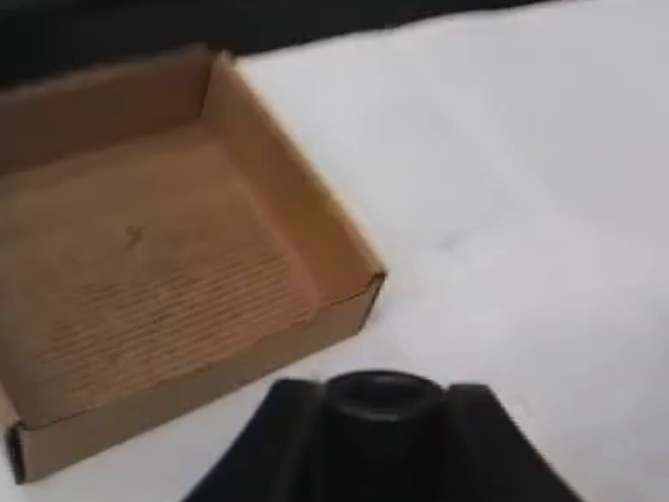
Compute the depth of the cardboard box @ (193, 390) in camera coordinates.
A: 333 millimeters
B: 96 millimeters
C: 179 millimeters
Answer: A
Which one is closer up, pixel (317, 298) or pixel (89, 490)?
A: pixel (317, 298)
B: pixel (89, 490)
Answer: B
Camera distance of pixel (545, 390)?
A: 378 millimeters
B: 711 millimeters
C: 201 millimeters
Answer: A
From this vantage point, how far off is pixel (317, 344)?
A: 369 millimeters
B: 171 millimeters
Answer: A
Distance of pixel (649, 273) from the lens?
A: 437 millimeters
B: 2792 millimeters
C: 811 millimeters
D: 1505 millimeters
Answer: A
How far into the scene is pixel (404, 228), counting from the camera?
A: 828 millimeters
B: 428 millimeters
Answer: B
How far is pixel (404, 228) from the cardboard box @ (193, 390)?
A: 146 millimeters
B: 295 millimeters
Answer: A
